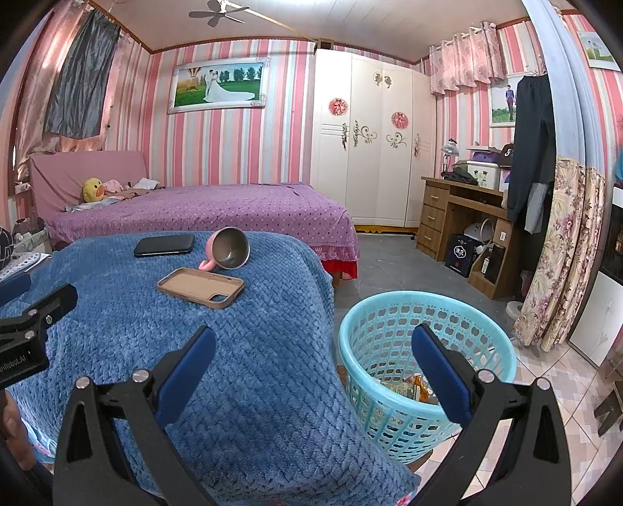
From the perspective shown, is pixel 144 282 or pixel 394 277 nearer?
pixel 144 282

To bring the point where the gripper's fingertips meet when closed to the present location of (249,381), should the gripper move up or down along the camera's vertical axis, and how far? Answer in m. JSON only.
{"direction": "down", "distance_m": 0.085}

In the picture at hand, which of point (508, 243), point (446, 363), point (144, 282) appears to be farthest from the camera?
point (508, 243)

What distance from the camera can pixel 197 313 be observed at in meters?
0.30

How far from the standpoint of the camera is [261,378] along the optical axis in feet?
0.68

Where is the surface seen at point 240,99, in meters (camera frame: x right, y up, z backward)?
(-0.908, 1.989, -2.490)

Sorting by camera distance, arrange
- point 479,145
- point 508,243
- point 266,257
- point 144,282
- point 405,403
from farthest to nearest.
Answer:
point 479,145, point 508,243, point 266,257, point 144,282, point 405,403

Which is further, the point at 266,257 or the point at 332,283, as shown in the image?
the point at 332,283

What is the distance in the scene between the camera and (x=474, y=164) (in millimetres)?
1727

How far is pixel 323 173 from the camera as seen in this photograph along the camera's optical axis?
2.44 metres

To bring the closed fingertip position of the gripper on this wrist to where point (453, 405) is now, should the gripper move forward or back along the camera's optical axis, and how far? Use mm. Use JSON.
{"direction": "back", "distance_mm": 69}

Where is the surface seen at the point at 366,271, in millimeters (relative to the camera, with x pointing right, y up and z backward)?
(397, -113, -1719)

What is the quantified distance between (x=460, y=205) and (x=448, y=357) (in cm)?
217.7

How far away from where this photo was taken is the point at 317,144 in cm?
232.3

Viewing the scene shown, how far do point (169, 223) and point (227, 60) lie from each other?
2.71 meters

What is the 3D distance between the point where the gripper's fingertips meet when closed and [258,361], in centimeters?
13.6

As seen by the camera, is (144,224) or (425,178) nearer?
(144,224)

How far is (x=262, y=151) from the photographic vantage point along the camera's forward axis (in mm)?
2812

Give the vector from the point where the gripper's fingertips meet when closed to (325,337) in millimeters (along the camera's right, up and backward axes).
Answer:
(16, -66, -161)

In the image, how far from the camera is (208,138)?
261.5cm

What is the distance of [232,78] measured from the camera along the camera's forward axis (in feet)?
7.71

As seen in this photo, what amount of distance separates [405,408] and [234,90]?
3357 millimetres

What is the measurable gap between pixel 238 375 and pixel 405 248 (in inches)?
91.30

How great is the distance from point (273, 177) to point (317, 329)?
9.581 feet

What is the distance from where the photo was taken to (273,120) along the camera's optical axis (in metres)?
2.68

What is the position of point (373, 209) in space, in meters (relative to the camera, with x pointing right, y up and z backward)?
(0.703, 0.525, -2.669)

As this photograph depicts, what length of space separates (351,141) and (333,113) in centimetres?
36.3
